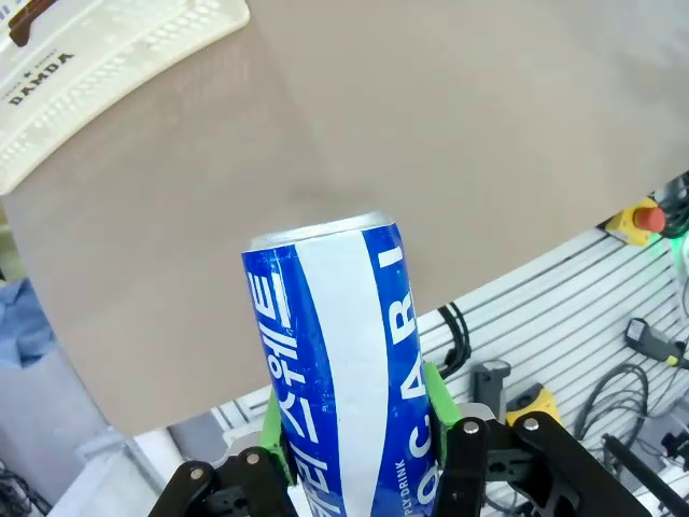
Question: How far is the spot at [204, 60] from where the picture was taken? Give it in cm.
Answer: Approximately 34.9 cm.

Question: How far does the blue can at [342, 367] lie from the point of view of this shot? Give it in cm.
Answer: I'd estimate 10.1 cm.

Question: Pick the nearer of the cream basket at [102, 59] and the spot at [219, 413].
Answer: The cream basket at [102, 59], I think.

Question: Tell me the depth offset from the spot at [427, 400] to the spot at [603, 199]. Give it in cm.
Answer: The spot at [603, 199] is 29.0 cm farther back.

